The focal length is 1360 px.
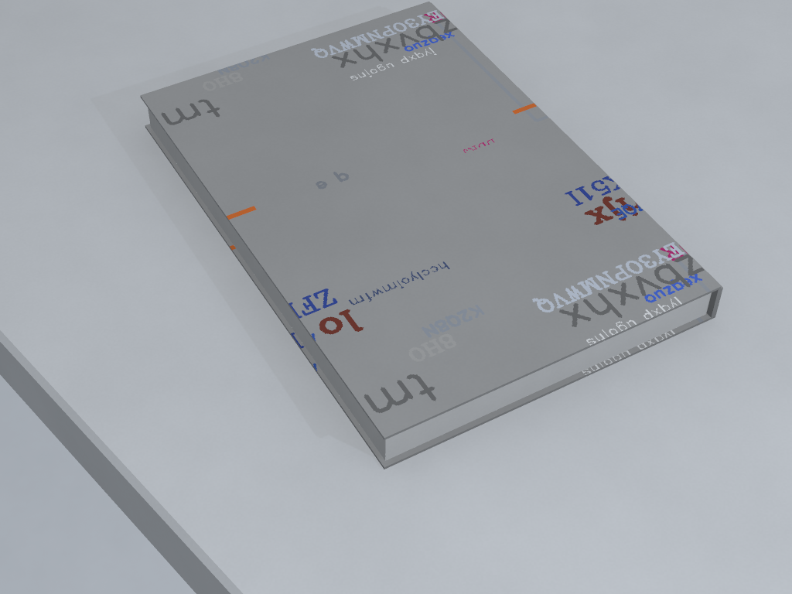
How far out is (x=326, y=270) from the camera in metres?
0.44

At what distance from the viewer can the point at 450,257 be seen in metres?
0.45

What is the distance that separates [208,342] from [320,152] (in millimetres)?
85

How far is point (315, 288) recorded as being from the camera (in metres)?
0.44

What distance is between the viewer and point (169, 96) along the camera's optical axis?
505mm

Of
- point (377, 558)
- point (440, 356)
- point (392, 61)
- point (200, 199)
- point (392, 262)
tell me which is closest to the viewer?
point (377, 558)

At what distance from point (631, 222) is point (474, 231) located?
0.05m

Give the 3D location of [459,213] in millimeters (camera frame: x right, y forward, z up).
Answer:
(22, 462, 28)

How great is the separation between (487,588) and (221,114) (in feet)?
0.69

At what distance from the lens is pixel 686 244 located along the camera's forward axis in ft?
1.56

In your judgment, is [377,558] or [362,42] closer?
[377,558]

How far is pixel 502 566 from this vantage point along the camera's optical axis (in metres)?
0.38

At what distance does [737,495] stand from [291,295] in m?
0.15

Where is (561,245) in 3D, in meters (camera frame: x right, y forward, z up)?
(0.055, 0.452, 0.017)

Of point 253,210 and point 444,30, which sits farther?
point 444,30

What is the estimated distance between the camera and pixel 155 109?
0.50m

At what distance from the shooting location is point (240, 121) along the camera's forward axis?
1.624 ft
